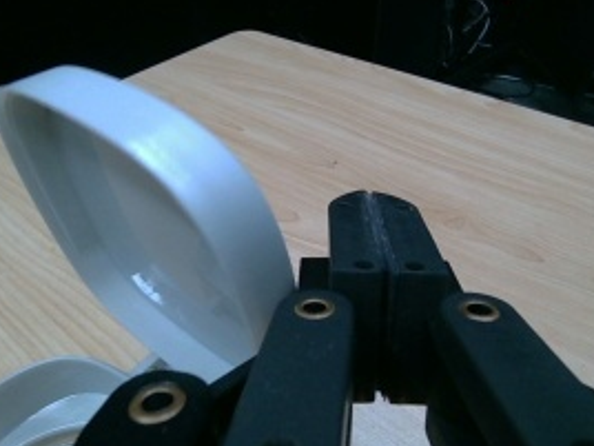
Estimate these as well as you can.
Is the spot at [395, 118] farther from the camera than the lid @ [136, 218], or is it the other way around? Answer in a sentence.
=> Measured from the camera, the farther of the spot at [395, 118] and the lid @ [136, 218] is the spot at [395, 118].
Distance from camera to the spot at [579, 56] minus distance to the spot at [320, 333]: what is it? Answer in a sentence.
=> How much farther the spot at [579, 56] is than the spot at [320, 333] from the camera: 1.379 metres.
Depth estimate for the spot at [182, 387], please. Answer in a sentence.
=> In camera coordinates, the spot at [182, 387] has a depth of 0.062 metres.
How far from the camera would you say the spot at [331, 43] is? Answer in a sentence.
=> The camera is separated from the spot at [331, 43] by 1.456 metres.
How much distance separates the camera from the spot at [555, 280]? Answer in a sentence.
=> The camera sees the spot at [555, 280] at a depth of 0.274 metres.
